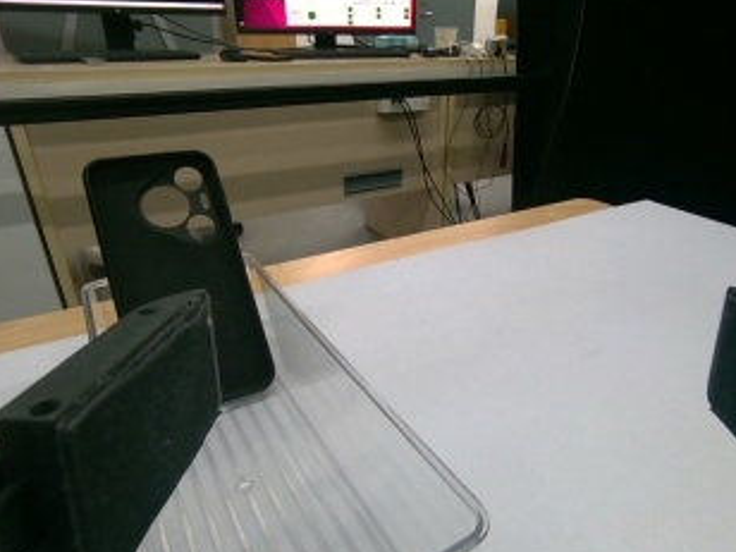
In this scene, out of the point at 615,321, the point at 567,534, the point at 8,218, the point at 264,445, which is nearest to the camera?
the point at 567,534

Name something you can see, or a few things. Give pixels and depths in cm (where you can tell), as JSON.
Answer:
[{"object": "clear plastic tray", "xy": [354, 467]}, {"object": "black phone case", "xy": [180, 266], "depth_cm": 33.6}]

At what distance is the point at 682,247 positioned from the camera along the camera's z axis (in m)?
0.535

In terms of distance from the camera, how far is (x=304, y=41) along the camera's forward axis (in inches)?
72.74

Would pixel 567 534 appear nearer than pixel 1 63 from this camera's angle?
Yes

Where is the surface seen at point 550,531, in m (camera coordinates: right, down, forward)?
(0.087, 0.121, 0.239)

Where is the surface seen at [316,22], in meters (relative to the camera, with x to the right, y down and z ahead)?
(-0.166, -0.833, 1.720)

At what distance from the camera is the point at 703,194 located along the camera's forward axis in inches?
45.41

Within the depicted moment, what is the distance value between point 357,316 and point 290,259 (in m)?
1.637

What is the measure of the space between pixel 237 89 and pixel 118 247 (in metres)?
0.844

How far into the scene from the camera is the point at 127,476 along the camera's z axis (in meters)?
0.067

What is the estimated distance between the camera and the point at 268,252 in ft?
6.825

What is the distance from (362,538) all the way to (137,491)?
19.6cm

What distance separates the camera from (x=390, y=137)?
1.625 m

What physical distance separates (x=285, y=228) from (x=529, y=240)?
1856mm

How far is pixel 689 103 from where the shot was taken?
1150 millimetres

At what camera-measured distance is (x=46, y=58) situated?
130.6 centimetres

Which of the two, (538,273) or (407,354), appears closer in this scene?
(407,354)
